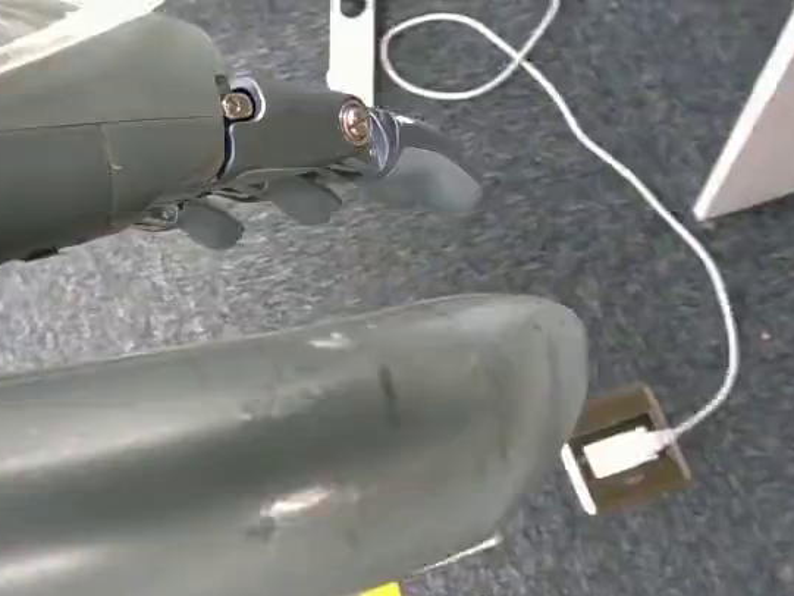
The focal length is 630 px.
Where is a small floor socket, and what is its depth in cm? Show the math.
Position in the image: (621, 476)
Endpoints: (602, 397), (638, 503)
Apparent span = sqrt((638 - 602)^2 + (503 - 397)^2) = 112 px
Physical span ≈ 12.1 cm
Depth = focal length * physical span / apparent span = 630 * 12.1 / 112 = 68.1 cm
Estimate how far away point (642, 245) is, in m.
0.748
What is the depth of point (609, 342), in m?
0.727
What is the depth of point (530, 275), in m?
0.757
